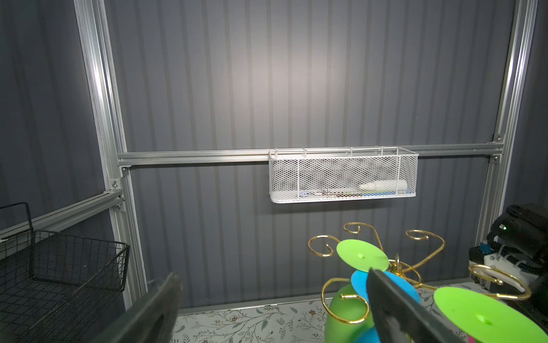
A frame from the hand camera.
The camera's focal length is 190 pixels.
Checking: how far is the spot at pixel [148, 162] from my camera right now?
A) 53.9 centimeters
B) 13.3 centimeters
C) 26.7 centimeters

A

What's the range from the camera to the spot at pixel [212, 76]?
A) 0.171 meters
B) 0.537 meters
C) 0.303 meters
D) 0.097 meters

B

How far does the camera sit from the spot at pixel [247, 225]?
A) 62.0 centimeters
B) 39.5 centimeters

A

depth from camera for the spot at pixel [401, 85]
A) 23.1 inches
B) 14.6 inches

A

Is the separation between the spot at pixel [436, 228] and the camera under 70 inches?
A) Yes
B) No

A

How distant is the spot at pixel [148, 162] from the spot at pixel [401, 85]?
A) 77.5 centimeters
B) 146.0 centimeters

A

